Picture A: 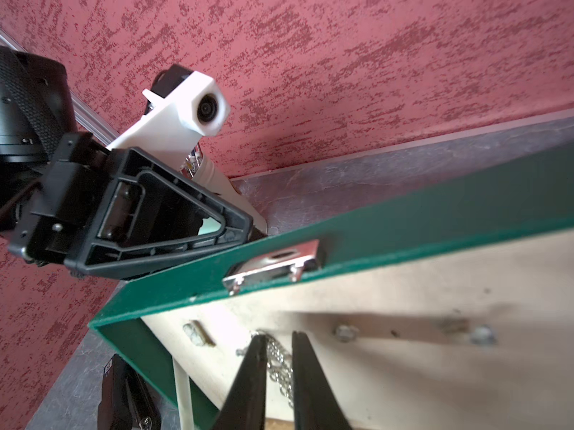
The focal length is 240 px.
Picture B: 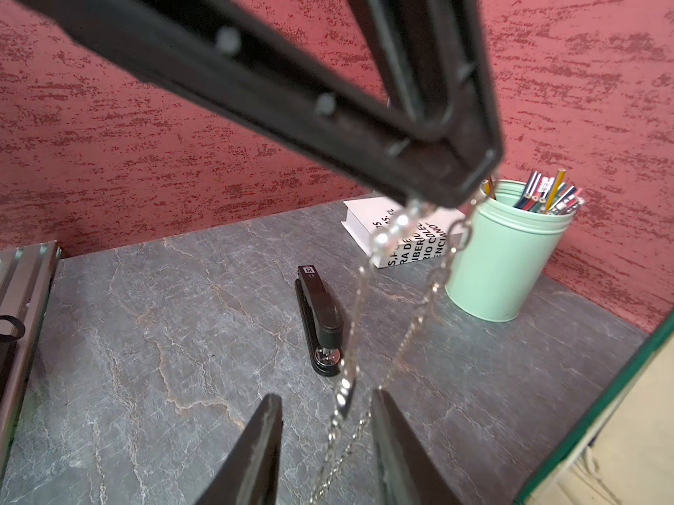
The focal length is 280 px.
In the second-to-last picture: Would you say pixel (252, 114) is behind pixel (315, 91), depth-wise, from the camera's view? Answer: yep
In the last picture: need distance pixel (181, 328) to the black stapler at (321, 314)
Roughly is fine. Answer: 0.18 meters
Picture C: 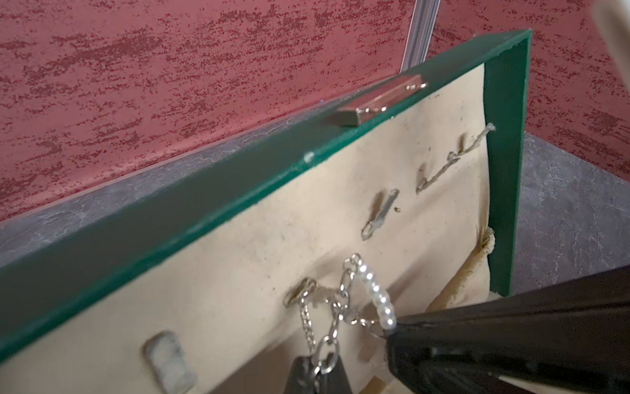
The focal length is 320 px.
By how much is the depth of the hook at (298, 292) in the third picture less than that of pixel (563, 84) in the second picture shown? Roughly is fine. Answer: 0.35 meters
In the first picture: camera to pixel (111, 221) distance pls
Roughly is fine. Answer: 0.12 meters
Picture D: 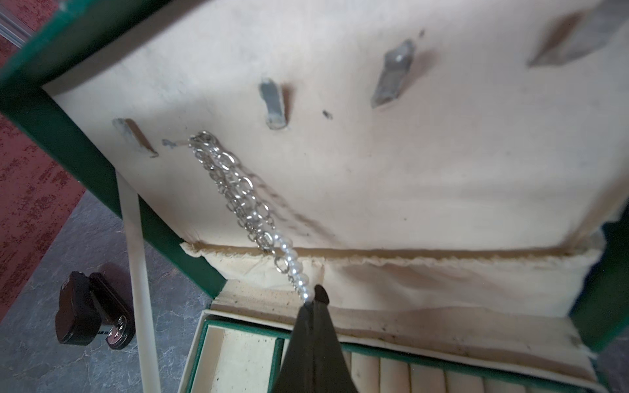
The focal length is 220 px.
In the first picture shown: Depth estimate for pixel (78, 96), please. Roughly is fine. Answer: 0.55 meters
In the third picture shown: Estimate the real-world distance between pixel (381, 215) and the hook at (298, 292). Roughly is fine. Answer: 0.04 meters
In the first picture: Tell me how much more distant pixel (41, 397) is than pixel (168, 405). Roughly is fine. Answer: 0.19 meters
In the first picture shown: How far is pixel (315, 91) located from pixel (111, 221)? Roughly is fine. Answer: 0.34 meters
